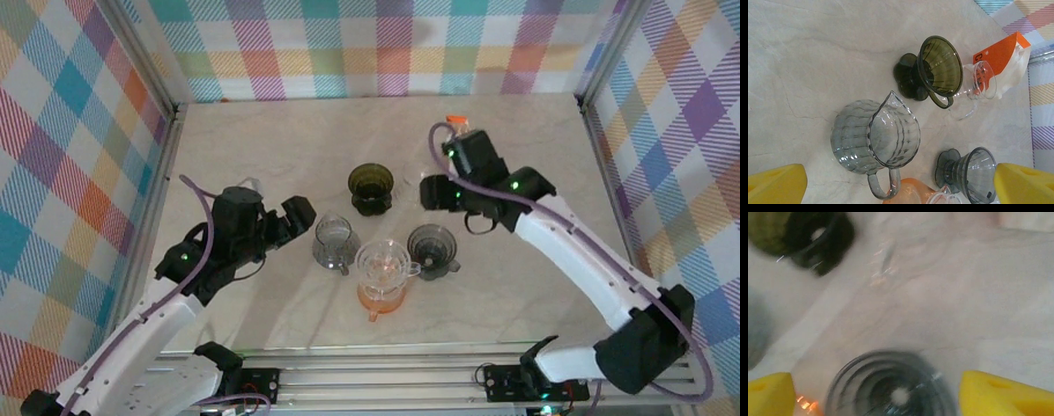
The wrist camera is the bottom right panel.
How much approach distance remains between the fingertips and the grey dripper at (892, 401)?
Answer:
~13.5 cm
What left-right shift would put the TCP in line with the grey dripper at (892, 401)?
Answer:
2.0 cm to the right
